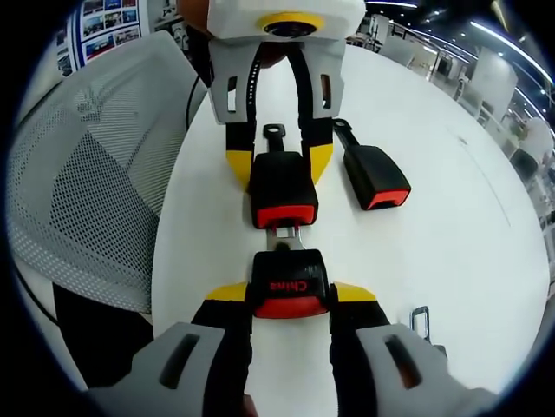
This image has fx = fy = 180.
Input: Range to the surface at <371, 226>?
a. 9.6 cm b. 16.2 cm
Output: b.
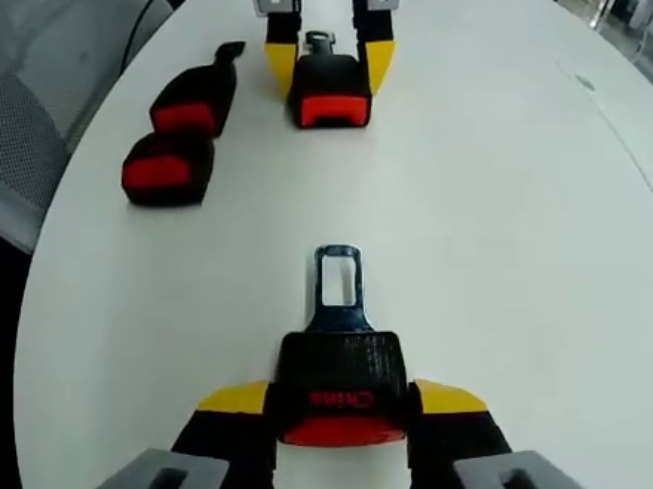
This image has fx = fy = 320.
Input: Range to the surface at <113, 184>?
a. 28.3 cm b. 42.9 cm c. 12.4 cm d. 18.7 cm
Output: d.
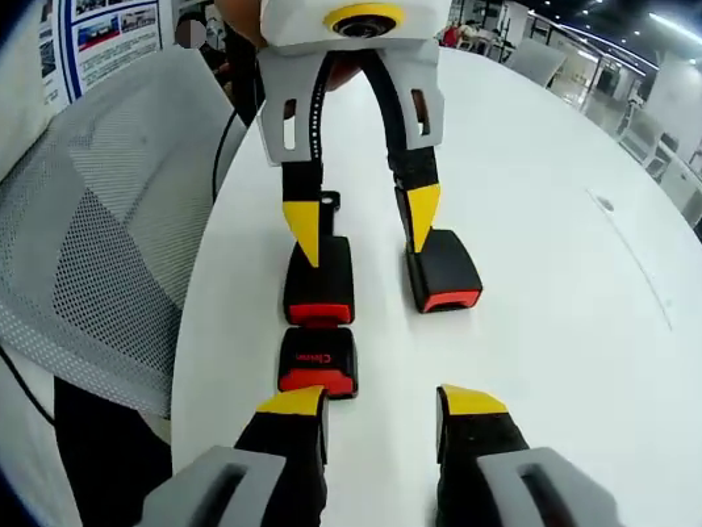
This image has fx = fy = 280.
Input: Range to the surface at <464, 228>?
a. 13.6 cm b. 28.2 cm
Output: b.
